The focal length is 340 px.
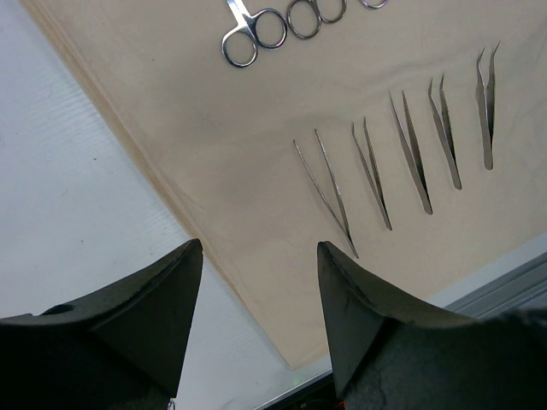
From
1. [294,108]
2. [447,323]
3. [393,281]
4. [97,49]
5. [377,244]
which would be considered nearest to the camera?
[447,323]

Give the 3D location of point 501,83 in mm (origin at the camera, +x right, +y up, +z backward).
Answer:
(212, 116, -307)

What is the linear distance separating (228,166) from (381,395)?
237 millimetres

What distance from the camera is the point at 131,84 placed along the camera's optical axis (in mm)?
249

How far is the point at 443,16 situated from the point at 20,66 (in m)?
0.327

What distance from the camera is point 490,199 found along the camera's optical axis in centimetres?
35.5

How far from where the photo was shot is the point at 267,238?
31.9 centimetres

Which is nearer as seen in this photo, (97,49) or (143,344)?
(143,344)

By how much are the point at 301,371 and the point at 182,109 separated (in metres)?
0.321

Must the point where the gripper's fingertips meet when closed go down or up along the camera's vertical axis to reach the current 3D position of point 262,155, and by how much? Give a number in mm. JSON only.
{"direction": "up", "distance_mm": 63}

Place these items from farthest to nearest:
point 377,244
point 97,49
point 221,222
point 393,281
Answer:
point 393,281 > point 377,244 > point 221,222 > point 97,49

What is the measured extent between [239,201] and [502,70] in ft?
0.876

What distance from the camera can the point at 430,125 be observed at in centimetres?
30.9

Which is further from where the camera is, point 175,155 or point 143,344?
point 175,155

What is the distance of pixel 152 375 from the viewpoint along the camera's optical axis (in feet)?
0.295

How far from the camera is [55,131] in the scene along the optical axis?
253 millimetres

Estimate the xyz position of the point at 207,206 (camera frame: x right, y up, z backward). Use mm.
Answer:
(-57, 2, -296)

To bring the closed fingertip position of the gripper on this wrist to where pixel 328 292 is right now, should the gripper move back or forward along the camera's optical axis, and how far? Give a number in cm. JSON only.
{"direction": "back", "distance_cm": 2.8}

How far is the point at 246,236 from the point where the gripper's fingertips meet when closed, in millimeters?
166

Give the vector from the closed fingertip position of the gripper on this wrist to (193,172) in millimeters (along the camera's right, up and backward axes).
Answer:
(-61, 47, -133)

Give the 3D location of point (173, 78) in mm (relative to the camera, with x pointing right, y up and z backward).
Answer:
(-74, 99, -253)

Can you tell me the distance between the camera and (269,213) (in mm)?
311

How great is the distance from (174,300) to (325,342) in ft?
1.038

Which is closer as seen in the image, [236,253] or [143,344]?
[143,344]

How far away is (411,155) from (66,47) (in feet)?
0.968

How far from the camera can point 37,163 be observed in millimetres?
259

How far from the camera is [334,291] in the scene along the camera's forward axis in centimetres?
11.0
